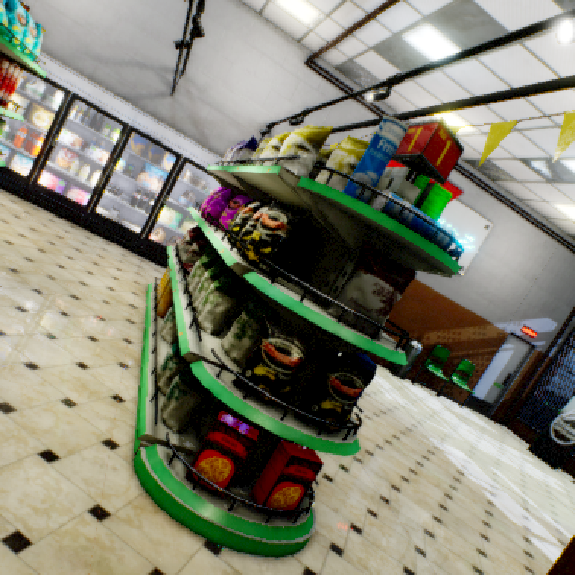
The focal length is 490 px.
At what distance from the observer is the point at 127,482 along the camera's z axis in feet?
8.55

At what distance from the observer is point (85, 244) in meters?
7.62

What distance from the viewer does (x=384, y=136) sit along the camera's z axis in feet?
8.40

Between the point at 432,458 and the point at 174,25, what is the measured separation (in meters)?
8.58

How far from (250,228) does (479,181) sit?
9600 millimetres

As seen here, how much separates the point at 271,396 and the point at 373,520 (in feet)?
6.30

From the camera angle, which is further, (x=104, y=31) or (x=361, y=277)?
(x=104, y=31)

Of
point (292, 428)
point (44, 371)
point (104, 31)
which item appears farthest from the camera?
point (104, 31)

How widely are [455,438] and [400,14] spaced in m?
6.66

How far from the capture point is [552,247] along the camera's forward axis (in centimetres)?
1239

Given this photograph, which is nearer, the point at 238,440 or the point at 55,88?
the point at 238,440

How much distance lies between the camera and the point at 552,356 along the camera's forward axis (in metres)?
13.2

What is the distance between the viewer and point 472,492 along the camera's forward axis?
233 inches

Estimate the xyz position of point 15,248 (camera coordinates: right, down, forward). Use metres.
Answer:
(-3.14, -0.43, 5.52)

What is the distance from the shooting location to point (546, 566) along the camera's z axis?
4844 mm

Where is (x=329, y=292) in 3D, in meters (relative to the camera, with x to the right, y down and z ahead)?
(0.25, 0.04, 2.95)

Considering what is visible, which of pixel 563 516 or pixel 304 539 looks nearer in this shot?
pixel 304 539

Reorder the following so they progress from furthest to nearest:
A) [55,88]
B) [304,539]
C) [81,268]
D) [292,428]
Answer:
1. [55,88]
2. [81,268]
3. [304,539]
4. [292,428]

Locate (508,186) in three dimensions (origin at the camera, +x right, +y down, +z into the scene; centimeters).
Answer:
(494, -223, 1128)

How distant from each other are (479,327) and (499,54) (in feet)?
24.2

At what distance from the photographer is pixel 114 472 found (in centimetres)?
264

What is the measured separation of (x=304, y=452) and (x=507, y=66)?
6.24 metres

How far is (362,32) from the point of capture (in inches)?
315
